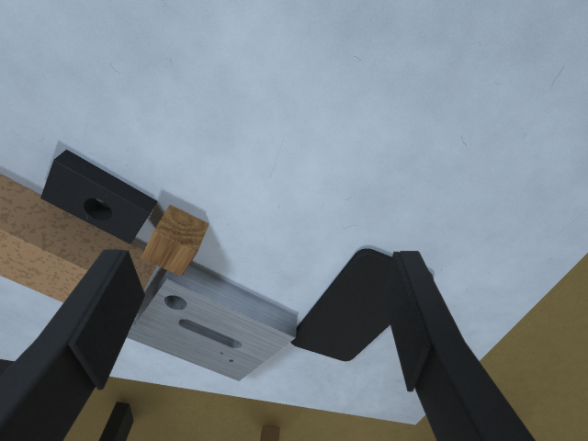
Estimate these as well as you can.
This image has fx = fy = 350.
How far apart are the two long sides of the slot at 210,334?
Approximately 1.4 centimetres
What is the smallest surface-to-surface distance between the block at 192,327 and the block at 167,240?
Approximately 1.9 centimetres
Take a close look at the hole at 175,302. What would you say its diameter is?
Approximately 2.0 centimetres
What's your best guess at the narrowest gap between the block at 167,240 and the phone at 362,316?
Approximately 11.5 centimetres
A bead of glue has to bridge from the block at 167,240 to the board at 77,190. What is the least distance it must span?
Approximately 0.9 centimetres
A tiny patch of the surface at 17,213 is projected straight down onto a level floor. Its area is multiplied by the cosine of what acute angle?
Approximately 90 degrees
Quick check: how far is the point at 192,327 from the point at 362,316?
Approximately 15.8 centimetres
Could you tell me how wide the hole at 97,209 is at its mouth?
Approximately 2.0 centimetres
